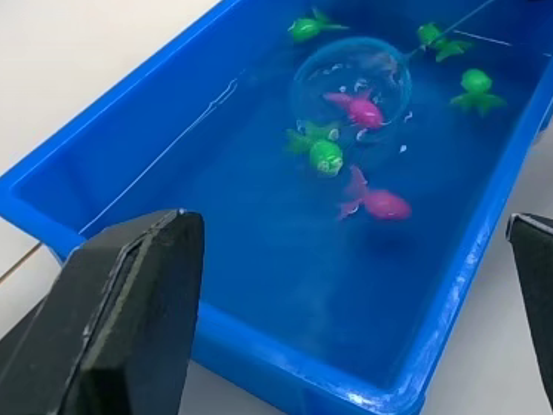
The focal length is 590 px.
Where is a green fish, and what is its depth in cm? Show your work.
Location: (478, 98)
Opposite edges: (461, 85), (503, 105)
Span in pixels = √((503 − 461)² + (105 − 85)²) = 47 px
Actual span ≈ 3.0 cm
Depth = focal length × actual span / span in pixels = 590 × 3.0 / 47 = 37.7 cm
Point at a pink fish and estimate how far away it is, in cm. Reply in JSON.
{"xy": [381, 205], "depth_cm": 30.2}
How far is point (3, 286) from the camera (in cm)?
29.3
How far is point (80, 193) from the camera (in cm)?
27.9
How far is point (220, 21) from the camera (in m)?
0.33
